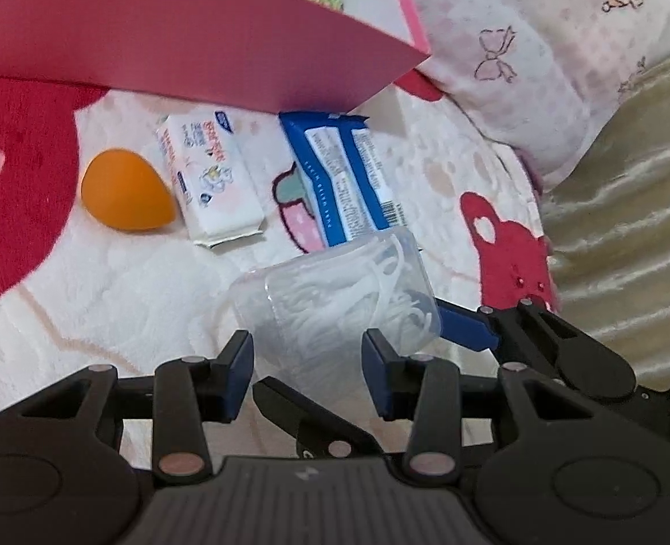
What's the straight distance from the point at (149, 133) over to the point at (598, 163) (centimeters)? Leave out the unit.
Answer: 84.9
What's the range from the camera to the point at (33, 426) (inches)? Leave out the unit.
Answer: 2.4
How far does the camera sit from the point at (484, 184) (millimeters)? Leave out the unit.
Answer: 452
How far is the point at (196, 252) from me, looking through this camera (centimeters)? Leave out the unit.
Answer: 22.8
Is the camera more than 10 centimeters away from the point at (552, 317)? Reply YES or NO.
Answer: YES.
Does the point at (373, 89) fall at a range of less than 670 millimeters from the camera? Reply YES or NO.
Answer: YES.
